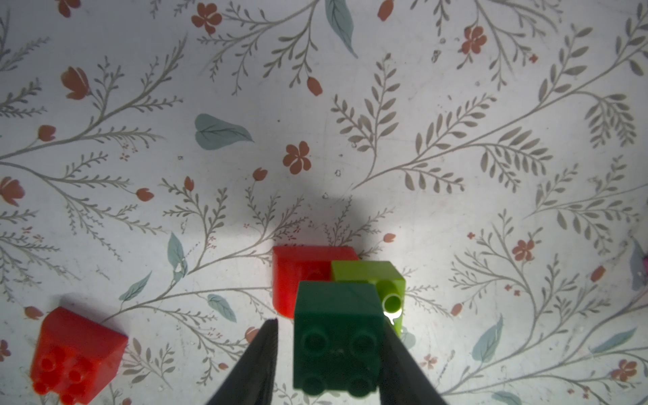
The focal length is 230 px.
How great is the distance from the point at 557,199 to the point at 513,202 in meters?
0.025

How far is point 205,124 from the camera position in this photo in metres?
0.127

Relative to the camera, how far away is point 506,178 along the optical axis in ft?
0.423

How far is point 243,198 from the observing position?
134mm

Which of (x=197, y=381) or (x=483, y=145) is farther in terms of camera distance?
(x=197, y=381)

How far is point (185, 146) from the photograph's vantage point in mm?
130

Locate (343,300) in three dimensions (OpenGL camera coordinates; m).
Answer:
(0.007, -0.034, -0.084)

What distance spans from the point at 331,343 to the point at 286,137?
0.097 m

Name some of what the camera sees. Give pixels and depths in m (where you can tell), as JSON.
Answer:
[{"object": "red base brick", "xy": [298, 276]}, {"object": "dark green brick", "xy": [336, 337], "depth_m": 0.079}, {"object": "lime green brick", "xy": [365, 271], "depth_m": 0.104}]

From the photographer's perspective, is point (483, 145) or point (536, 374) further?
point (536, 374)

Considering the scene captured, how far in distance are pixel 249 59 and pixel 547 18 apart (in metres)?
0.155

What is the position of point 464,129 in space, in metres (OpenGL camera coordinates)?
(0.078, 0.037, -0.125)

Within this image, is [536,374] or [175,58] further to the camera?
[536,374]

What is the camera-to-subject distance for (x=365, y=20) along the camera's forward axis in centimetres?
11.8

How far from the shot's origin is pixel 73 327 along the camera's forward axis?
140 mm

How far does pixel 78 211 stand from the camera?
0.137 metres

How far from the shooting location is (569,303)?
140 mm

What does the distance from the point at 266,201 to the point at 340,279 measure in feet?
0.205
